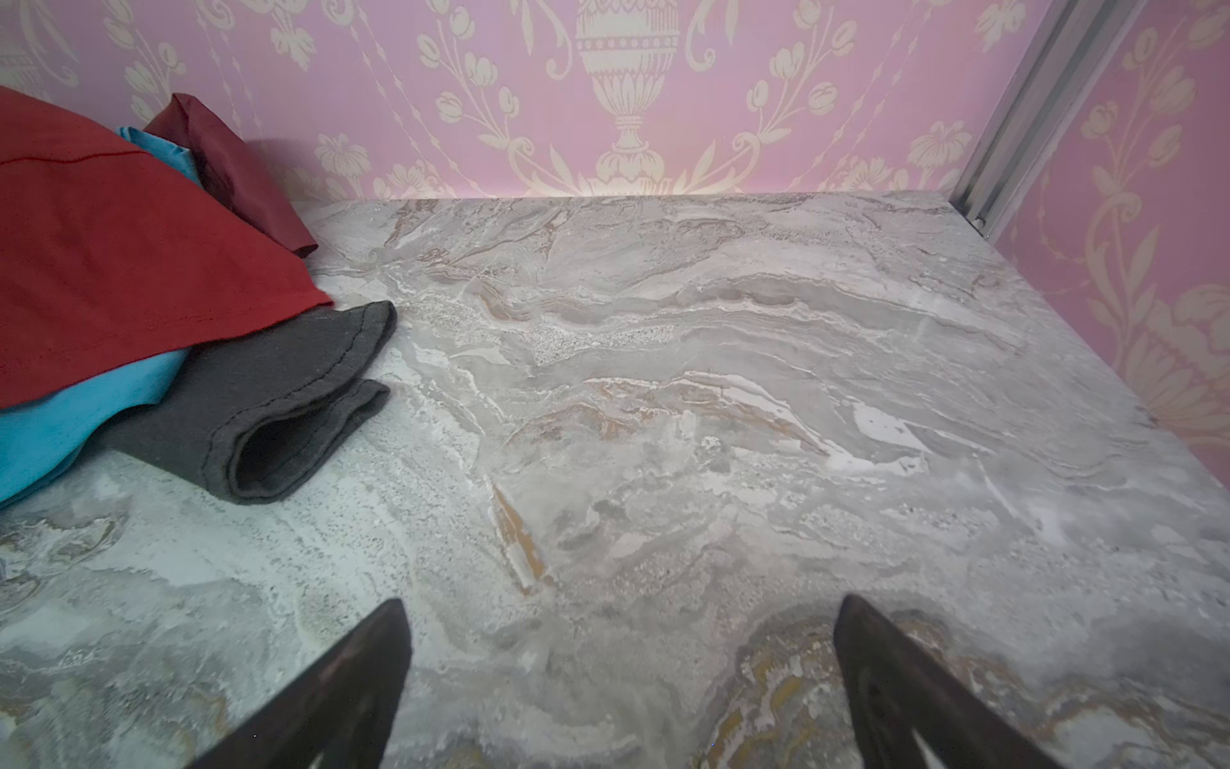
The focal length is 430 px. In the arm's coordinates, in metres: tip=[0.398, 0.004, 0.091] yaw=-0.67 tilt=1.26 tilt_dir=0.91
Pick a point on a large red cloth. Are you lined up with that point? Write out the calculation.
Large red cloth: pixel (138, 273)
Where the gripper would land, going straight down: (622, 703)
Gap right in the image ≈ -0.288 m
Gap up in the image ≈ 0.196 m
Image right, in the arm's axes = (cos(yaw), sin(yaw)) = (cos(-0.67), sin(-0.67)) = (0.784, -0.621)
Image up, in the arm's axes = (-sin(yaw), cos(yaw)) = (0.621, 0.784)
Move = gap right × image right + gap up × image up = -0.288 × (0.784, -0.621) + 0.196 × (0.621, 0.784) = (-0.104, 0.333) m
New position = tip + move = (0.398, 0.004) + (-0.104, 0.333) = (0.294, 0.337) m
Length of the move = √((-0.104)² + 0.333²) = 0.349 m
Lined up (within 0.02 m)? 0.349 ≥ 0.02, so no
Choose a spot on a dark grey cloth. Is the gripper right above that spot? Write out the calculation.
Dark grey cloth: pixel (266, 398)
Where the gripper would land, going straight down: (622, 703)
Gap right in the image ≈ -0.177 m
Gap up in the image ≈ 0.117 m
Image right, in the arm's axes = (cos(yaw), sin(yaw)) = (cos(-0.67), sin(-0.67)) = (0.784, -0.621)
Image up, in the arm's axes = (-sin(yaw), cos(yaw)) = (0.621, 0.784)
Move = gap right × image right + gap up × image up = -0.177 × (0.784, -0.621) + 0.117 × (0.621, 0.784) = (-0.066, 0.202) m
New position = tip + move = (0.398, 0.004) + (-0.066, 0.202) = (0.332, 0.206) m
Length of the move = √((-0.066)² + 0.202²) = 0.213 m
Lined up (within 0.02 m)? 0.213 ≥ 0.02, so no
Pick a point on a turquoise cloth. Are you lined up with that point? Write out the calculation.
Turquoise cloth: pixel (109, 391)
Where the gripper would land, going straight down: (622, 703)
Gap right in the image ≈ -0.265 m
Gap up in the image ≈ 0.125 m
Image right, in the arm's axes = (cos(yaw), sin(yaw)) = (cos(-0.67), sin(-0.67)) = (0.784, -0.621)
Image up, in the arm's axes = (-sin(yaw), cos(yaw)) = (0.621, 0.784)
Move = gap right × image right + gap up × image up = -0.265 × (0.784, -0.621) + 0.125 × (0.621, 0.784) = (-0.130, 0.263) m
New position = tip + move = (0.398, 0.004) + (-0.130, 0.263) = (0.268, 0.267) m
Length of the move = √((-0.130)² + 0.263²) = 0.293 m
Lined up (within 0.02 m)? 0.293 ≥ 0.02, so no
